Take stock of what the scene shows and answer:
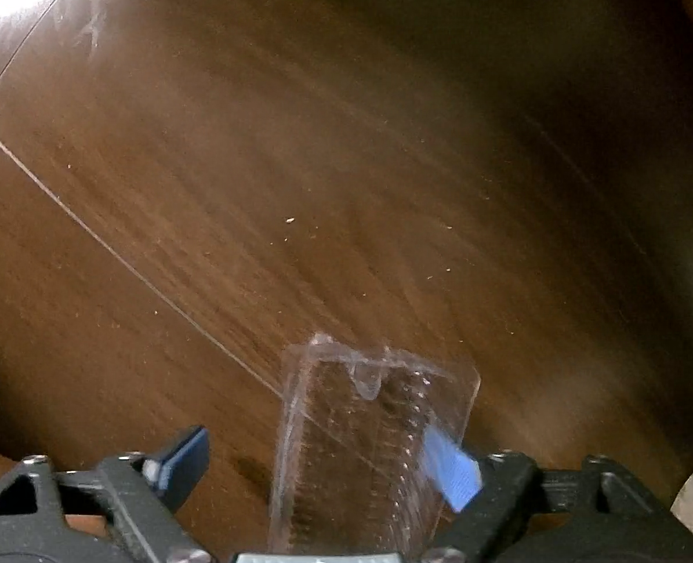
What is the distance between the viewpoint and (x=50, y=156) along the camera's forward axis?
0.449 feet

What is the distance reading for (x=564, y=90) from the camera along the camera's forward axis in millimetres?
146

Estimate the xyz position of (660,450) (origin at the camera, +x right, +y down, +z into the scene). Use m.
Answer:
(0.162, 0.080, 0.166)

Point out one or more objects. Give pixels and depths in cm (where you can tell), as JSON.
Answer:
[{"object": "dark wooden floor", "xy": [322, 174], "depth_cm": 14.6}, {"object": "clear plastic blister pack", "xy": [362, 447]}]

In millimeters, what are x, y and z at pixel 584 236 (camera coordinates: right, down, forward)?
(94, -20, 152)

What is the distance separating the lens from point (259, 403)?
0.154 meters

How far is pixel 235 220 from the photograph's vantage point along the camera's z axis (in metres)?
0.147

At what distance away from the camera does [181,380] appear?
0.500 ft

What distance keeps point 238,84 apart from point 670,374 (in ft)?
0.731

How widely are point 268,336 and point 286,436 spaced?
4.0 cm

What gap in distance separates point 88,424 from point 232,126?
134mm

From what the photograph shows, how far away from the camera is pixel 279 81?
0.142m

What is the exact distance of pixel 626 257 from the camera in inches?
6.07

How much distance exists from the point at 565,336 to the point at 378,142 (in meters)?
0.102

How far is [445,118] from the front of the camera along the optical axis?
5.73 inches
